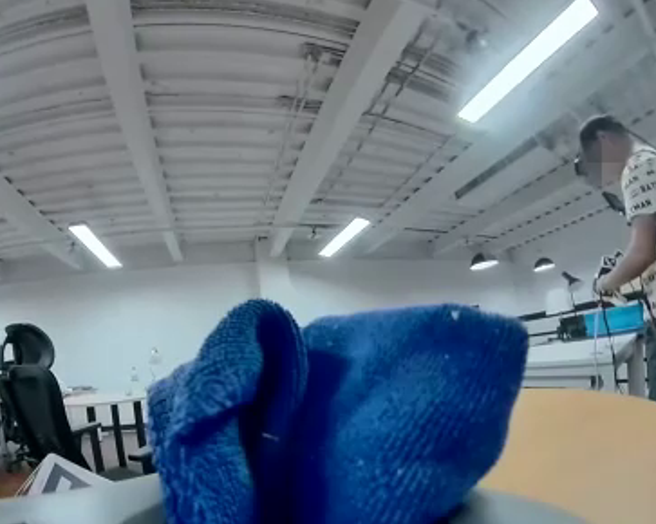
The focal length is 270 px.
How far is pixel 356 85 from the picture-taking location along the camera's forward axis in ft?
5.68

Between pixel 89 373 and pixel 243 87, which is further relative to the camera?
pixel 89 373

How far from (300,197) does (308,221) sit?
1158mm

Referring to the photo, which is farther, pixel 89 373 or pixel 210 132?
pixel 89 373

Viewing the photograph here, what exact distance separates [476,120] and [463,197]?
1.90 m

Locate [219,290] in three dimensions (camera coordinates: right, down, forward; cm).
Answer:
(-159.3, 38.4, 379.9)

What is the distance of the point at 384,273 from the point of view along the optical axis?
16.234ft

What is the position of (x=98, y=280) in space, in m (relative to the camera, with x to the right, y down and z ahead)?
(-3.258, 0.151, 3.117)

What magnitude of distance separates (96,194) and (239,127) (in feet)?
5.95

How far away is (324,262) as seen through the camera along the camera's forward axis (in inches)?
181.50

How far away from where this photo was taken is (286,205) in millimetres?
3290

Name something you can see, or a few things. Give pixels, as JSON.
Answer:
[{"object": "cloth", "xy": [349, 411]}]

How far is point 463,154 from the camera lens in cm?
304.1

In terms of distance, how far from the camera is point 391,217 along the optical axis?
13.986ft

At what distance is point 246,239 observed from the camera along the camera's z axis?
4171mm

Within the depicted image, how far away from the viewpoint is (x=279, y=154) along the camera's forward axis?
272.6 centimetres

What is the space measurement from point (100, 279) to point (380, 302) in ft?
14.71

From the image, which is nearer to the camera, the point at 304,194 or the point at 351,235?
the point at 304,194
